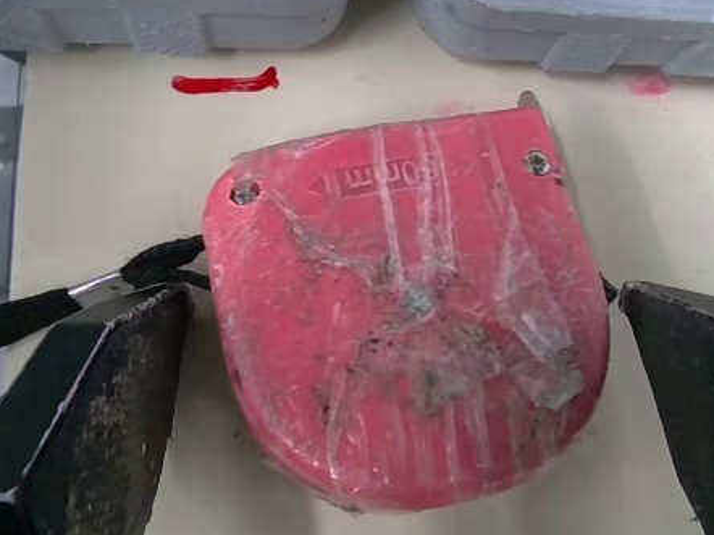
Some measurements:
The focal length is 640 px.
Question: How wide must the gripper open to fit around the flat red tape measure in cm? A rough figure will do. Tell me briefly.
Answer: Approximately 5 cm.

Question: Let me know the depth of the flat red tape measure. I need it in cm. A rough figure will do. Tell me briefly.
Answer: I'd estimate 8 cm.

